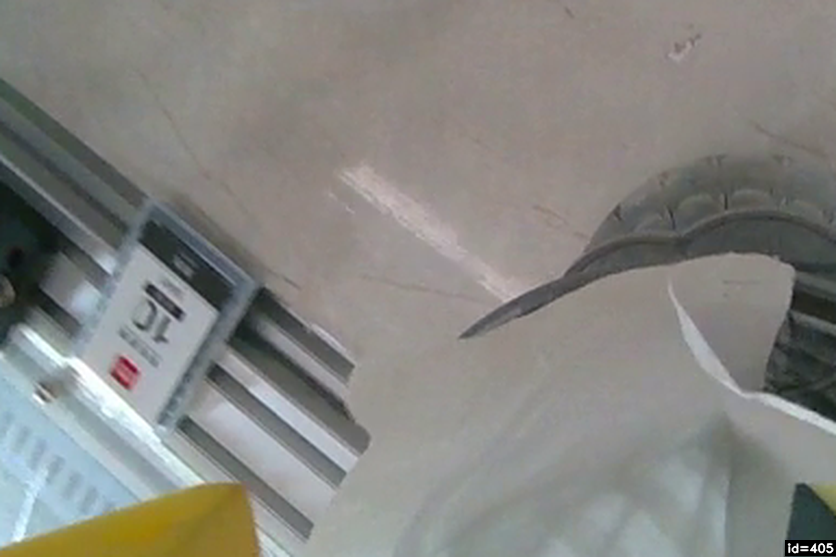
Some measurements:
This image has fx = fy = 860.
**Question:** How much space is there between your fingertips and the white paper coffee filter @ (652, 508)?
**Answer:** 77 mm

